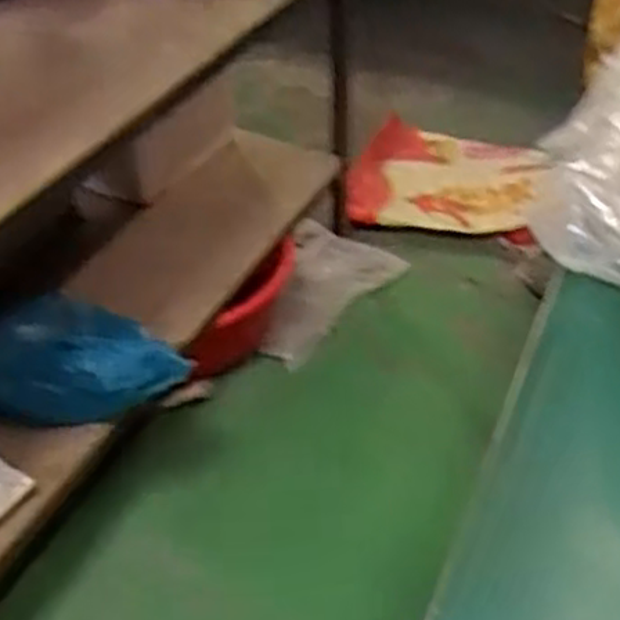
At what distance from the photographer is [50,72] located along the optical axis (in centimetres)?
126.3

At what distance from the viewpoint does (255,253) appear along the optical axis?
1.64 metres

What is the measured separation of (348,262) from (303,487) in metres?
0.51

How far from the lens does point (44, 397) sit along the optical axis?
123.0 centimetres

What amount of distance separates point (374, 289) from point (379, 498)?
0.49m

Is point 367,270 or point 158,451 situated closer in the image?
point 158,451

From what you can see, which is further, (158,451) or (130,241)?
(130,241)

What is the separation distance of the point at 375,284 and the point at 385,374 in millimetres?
241

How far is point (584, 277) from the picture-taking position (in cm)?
64.1

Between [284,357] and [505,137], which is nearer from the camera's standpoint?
[284,357]

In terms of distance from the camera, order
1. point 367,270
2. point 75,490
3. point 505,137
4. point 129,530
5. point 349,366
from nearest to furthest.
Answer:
point 75,490 < point 129,530 < point 349,366 < point 367,270 < point 505,137

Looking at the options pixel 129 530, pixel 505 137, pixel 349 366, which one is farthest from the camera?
pixel 505 137

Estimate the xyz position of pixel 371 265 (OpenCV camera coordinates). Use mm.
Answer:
(114, -82, 1757)

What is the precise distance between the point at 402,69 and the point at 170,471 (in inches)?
47.09

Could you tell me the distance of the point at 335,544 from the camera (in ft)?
4.28

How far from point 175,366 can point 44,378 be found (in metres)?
0.16

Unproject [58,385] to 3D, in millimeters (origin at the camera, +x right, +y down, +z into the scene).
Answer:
(-314, 95, 1224)

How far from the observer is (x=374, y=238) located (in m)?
1.85

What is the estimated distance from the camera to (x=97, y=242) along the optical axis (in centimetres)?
169.6

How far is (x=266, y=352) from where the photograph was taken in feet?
5.46

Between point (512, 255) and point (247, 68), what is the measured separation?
3.137ft

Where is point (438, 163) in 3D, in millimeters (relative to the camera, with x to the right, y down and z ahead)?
(271, -308, 2010)

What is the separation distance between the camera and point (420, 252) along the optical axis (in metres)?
1.84
